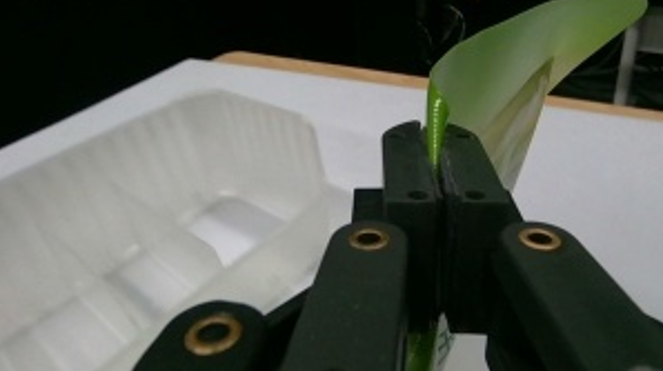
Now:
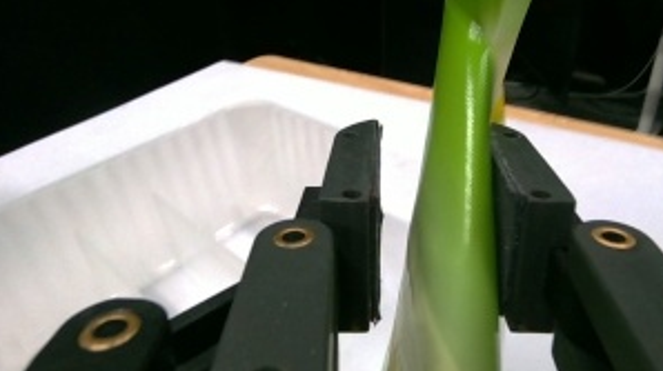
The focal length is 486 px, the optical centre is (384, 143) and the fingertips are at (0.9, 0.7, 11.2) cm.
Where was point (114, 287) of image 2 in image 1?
[79, 274]
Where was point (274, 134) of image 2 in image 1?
[227, 120]
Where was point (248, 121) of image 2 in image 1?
[200, 109]
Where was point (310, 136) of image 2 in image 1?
[262, 121]
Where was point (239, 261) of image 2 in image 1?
[203, 244]
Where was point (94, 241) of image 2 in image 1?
[56, 230]
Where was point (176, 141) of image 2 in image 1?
[131, 131]
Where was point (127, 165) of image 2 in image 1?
[84, 156]
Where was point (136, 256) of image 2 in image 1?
[99, 244]
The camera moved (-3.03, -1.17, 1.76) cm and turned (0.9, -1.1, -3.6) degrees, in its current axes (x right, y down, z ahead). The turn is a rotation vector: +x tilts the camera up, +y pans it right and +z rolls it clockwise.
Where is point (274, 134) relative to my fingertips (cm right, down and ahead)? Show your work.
In image 1: (227, 120)
Lens distortion: small
With the camera's turn undone = (227, 120) rotated by (-0.9, 1.1, 3.6) degrees = (239, 118)
Shift in x = 239 - 274 = -35 px
Pixels from centre = 239 - 384 = -145 px
Depth = (focal length · move right - pixels from centre · move ahead) / shift = (486 · (-3.03) - (-145) · 1.76) / (-35) = (-1472.58 - (-255.2)) / (-35) = -1217.38 / (-35) = 34.8 cm
Right of the camera = (x - centre x) · depth / focal length = (274 - 384) · 34.8 / 486 = -7.9 cm
Down from the camera = (y - centre y) · depth / focal length = (134 - 143) · 34.8 / 486 = -0.6 cm
From the fingertips = (right, down, depth) - fingertips = (-7.9, -0.6, 34.8) - (0.9, 0.7, 11.2) = (-8.8, -1.3, 23.6) cm
Between the fingers? no
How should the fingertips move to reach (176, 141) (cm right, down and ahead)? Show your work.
In image 1: (131, 131)
Lens distortion: small
With the camera's turn undone = (131, 131) rotated by (-0.9, 1.1, 3.6) degrees = (144, 123)
Shift in x = 144 - 176 = -32 px
Pixels from centre = 144 - 384 = -240 px
Depth = (focal length · move right - pixels from centre · move ahead) / shift = (486 · (-3.03) - (-240) · 1.76) / (-32) = (-1472.58 - (-422.4)) / (-32) = -1050.18 / (-32) = 32.8 cm
Right of the camera = (x - centre x) · depth / focal length = (176 - 384) · 32.8 / 486 = -14.0 cm
Down from the camera = (y - centre y) · depth / focal length = (141 - 143) · 32.8 / 486 = -0.1 cm
From the fingertips = (right, down, depth) - fingertips = (-14.0, -0.1, 32.8) - (0.9, 0.7, 11.2) = (-14.9, -0.8, 21.6) cm
Between the fingers? no
